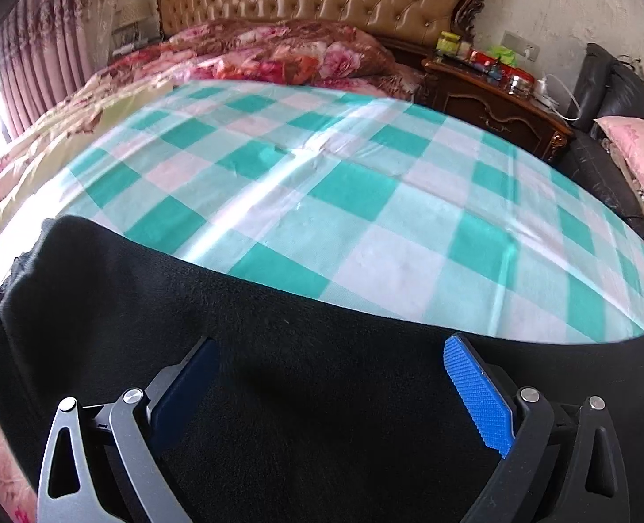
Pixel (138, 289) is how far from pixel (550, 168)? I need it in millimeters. 482 mm
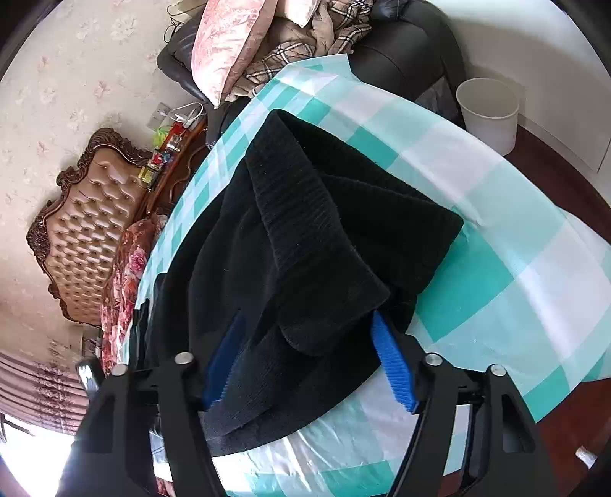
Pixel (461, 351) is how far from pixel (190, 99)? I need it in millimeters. 1485 mm
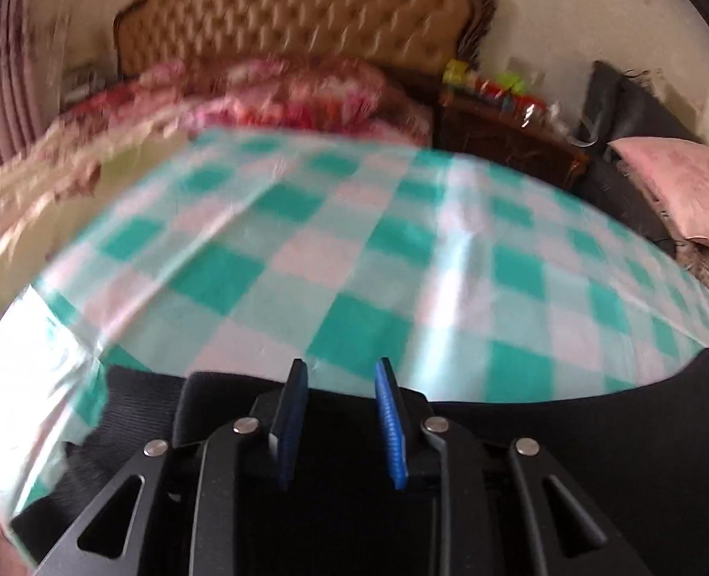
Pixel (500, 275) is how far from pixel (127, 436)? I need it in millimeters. 276 mm
